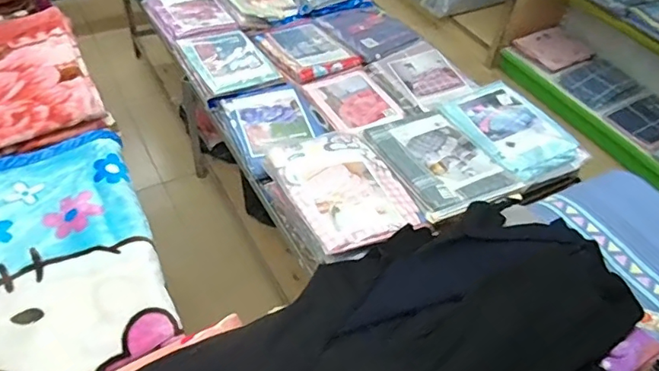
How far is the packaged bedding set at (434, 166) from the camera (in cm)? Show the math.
Endpoints: (364, 131), (524, 186)
True size ≈ 50.0 cm
Size in pixels = √((524 − 364)² + (186 − 131)²) = 169 px
Focal length ≈ 520 px
Distance from the camera = focal length × true size / size in pixels = 520 × 50.0 / 169 = 153.8 cm
